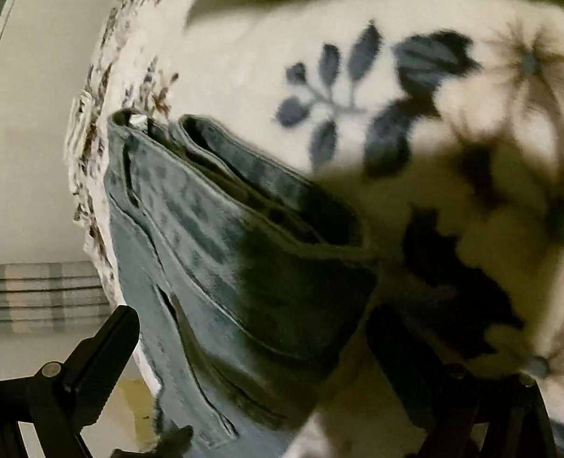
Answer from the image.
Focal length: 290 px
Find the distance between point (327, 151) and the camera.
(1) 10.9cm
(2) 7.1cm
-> (1) 10.9cm
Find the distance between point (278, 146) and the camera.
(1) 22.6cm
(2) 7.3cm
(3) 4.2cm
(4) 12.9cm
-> (4) 12.9cm
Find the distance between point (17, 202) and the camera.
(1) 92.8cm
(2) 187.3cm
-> (1) 92.8cm
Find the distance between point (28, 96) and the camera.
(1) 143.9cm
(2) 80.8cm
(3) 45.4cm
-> (2) 80.8cm
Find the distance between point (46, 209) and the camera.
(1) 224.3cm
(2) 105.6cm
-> (2) 105.6cm
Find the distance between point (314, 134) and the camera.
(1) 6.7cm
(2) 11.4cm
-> (2) 11.4cm
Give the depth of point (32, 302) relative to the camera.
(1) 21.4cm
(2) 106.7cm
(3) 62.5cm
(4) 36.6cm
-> (2) 106.7cm
